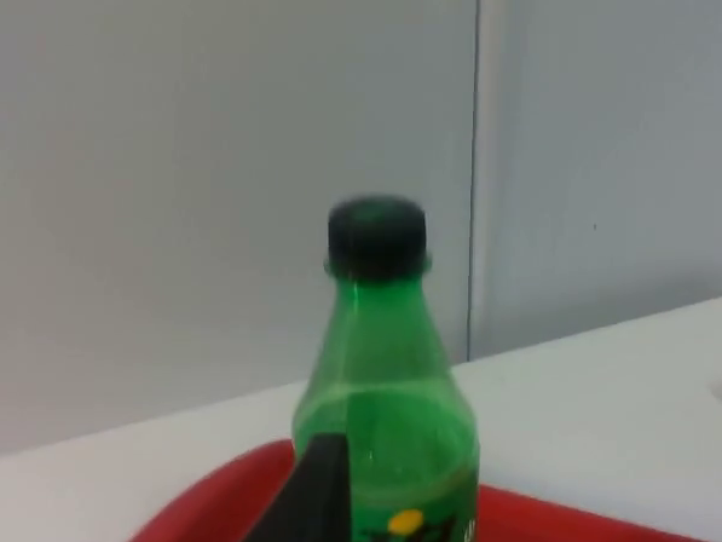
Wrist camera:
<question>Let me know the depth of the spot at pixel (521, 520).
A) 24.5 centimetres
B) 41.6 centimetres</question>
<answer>B</answer>
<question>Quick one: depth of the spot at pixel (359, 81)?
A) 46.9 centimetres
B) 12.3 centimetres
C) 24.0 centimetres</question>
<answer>A</answer>
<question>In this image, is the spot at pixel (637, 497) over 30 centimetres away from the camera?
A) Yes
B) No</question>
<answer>A</answer>
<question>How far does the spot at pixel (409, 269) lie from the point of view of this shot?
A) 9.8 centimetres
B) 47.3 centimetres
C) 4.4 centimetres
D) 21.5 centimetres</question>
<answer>D</answer>
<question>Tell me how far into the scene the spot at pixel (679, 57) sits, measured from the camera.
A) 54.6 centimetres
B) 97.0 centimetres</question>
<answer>A</answer>
